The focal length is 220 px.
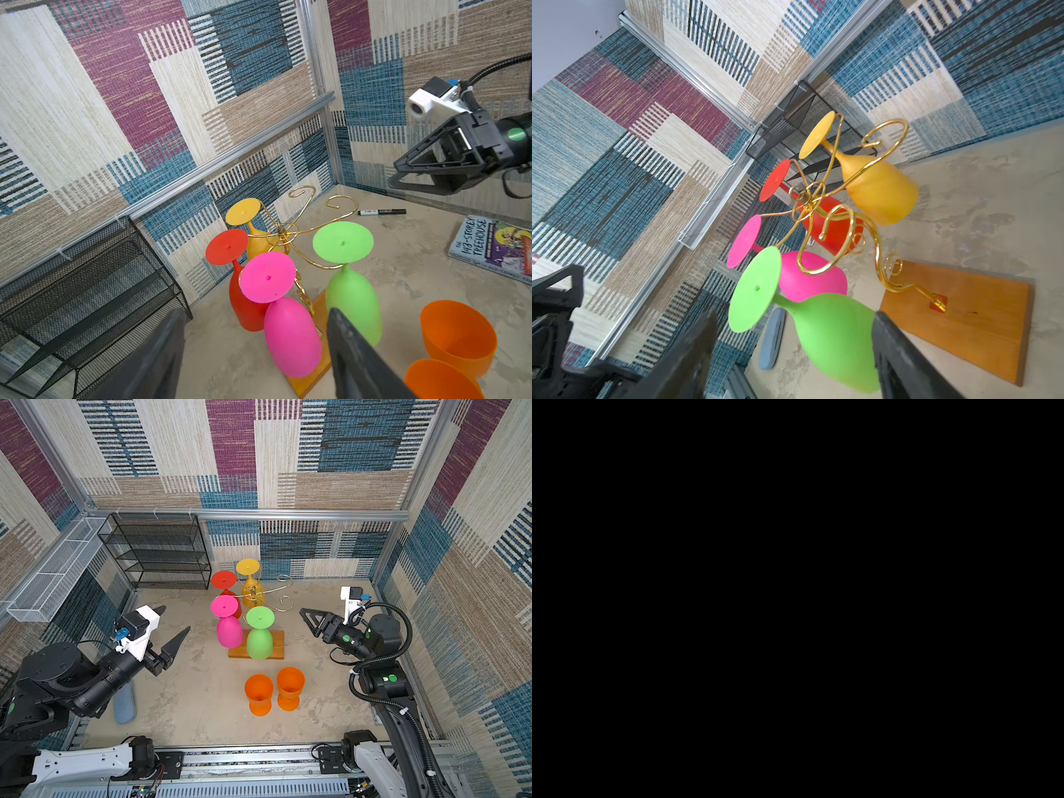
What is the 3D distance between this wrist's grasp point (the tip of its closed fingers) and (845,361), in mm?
158

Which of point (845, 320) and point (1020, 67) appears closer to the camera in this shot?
point (845, 320)

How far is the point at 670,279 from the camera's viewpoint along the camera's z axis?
734mm

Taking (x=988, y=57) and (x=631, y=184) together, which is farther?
(x=631, y=184)

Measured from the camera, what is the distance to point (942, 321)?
370 millimetres

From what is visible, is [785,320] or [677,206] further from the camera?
[677,206]

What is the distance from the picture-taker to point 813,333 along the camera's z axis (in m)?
0.22

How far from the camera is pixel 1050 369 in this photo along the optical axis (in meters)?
0.28

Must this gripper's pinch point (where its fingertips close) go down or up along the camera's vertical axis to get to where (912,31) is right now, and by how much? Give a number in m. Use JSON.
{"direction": "up", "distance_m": 0.360}

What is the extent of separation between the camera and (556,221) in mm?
608

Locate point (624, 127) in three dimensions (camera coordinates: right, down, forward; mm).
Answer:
(-563, -218, 713)

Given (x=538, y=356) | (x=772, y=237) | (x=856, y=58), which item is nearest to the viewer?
(x=538, y=356)

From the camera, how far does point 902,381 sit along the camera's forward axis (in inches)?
2.77

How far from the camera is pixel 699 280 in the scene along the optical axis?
2.550 ft

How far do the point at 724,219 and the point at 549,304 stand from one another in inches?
22.21

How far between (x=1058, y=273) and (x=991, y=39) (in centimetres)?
36.9

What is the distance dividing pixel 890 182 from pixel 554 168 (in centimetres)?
87.3

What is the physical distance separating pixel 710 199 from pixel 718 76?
1.334ft

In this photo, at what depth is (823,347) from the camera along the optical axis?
214mm

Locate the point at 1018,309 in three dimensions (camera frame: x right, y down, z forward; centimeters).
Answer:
(29.5, 13.9, 30.8)

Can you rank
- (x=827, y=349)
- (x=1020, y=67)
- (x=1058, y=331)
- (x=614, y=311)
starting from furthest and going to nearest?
(x=614, y=311)
(x=1020, y=67)
(x=1058, y=331)
(x=827, y=349)

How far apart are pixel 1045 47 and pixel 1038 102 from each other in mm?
102

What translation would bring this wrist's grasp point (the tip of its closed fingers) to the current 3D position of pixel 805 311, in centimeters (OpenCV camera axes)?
(1.0, 5.4, 12.8)

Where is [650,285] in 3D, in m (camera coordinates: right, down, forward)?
(-0.455, 0.250, 0.684)

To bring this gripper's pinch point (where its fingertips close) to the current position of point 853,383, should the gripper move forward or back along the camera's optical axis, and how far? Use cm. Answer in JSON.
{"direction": "forward", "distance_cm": 13.0}

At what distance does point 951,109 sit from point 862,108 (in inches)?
8.33

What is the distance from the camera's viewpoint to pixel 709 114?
33.91 inches
